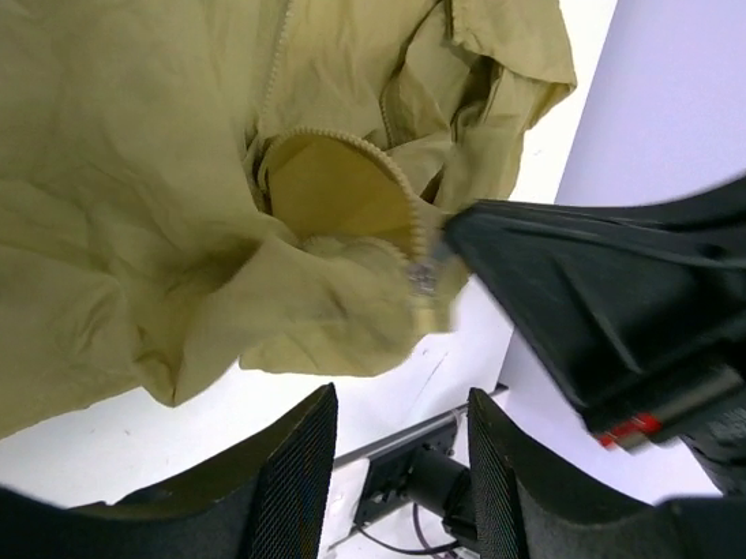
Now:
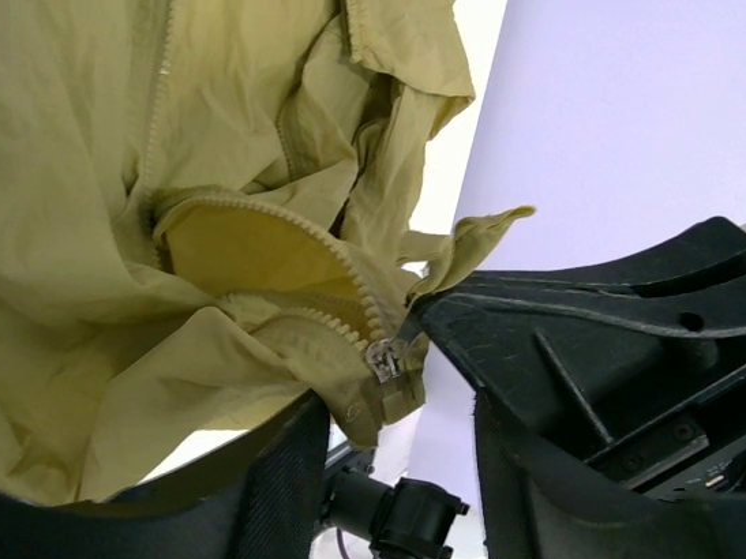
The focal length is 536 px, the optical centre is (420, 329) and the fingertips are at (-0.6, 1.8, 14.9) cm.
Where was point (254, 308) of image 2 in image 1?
[326, 246]
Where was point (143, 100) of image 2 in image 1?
[264, 66]
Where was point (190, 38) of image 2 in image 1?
[308, 15]
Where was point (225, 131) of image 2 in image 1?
[332, 100]
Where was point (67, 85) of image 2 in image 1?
[207, 44]
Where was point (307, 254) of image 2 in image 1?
[380, 201]
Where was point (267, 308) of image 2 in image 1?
[337, 245]
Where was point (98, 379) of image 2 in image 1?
[199, 297]
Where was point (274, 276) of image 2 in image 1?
[349, 220]
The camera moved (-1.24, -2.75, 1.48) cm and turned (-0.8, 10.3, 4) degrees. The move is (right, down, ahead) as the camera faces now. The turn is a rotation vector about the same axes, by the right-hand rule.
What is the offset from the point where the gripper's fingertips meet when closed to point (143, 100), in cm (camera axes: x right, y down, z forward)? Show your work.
In image 1: (264, 66)
Lens distortion: small
With the camera's turn undone = (264, 66) rotated by (0.8, -10.3, -4) degrees = (130, 52)
Shift in y = 52 − 100 = -48 px
Pixels from centre = 52 − 329 = -277 px
Depth = (focal length × move down − pixels from centre × move ahead) ÷ shift = (536 × (-2.75) − (-277) × 1.48) ÷ (-48) = (-1474 − (-409.96)) ÷ (-48) = -1064.04 ÷ (-48) = 22.2 cm
Right of the camera ≈ -11.7 cm
Down from the camera ≈ -9.6 cm
From the fingertips = (right, down, depth) − fingertips = (-11.7, -9.6, 22.2) − (-0.6, 1.8, 14.9) = (-11.1, -11.4, 7.3) cm
Between the fingers? no
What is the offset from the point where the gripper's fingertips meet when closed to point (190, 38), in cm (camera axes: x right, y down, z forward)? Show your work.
In image 1: (308, 15)
Lens distortion: small
With the camera's turn undone = (308, 15) rotated by (0.8, -10.3, -4) degrees = (177, -2)
Shift in y = -2 − 38 = -40 px
Pixels from centre = -2 − 329 = -331 px
Depth = (focal length × move down − pixels from centre × move ahead) ÷ shift = (536 × (-2.75) − (-331) × 1.48) ÷ (-40) = (-1474 − (-489.88)) ÷ (-40) = -984.12 ÷ (-40) = 24.6 cm
Right of the camera ≈ -10.7 cm
Down from the camera ≈ -13.6 cm
From the fingertips = (right, down, depth) − fingertips = (-10.7, -13.6, 24.6) − (-0.6, 1.8, 14.9) = (-10.1, -15.4, 9.7) cm
Between the fingers? no
